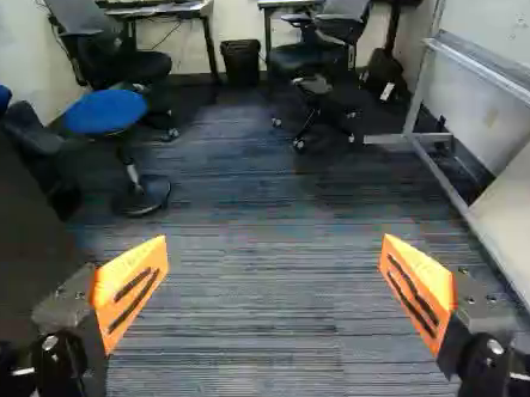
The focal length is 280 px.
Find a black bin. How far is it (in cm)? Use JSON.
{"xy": [239, 53], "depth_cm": 260.3}
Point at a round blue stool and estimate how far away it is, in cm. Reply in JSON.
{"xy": [104, 113], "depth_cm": 116.0}
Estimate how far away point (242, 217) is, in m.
1.402
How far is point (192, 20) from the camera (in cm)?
267.7
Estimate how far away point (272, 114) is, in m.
2.287
